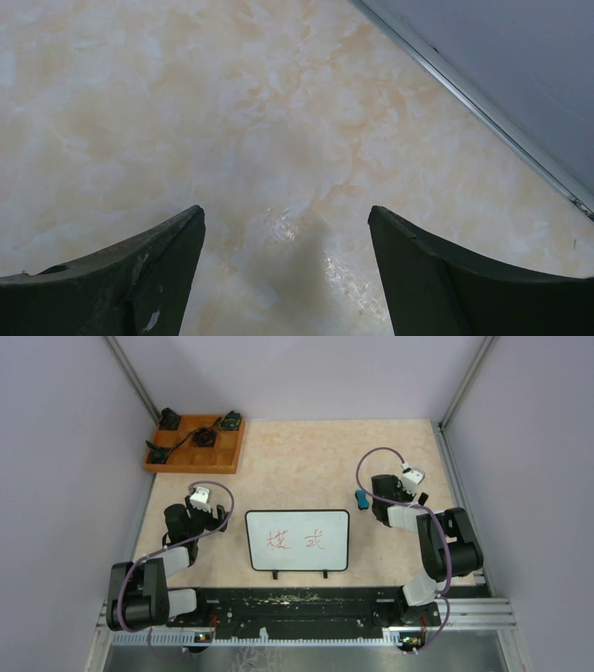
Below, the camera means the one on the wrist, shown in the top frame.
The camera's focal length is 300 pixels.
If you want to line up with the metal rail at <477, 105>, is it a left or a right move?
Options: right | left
right
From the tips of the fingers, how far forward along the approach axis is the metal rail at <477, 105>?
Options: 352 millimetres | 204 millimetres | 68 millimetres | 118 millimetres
118 millimetres
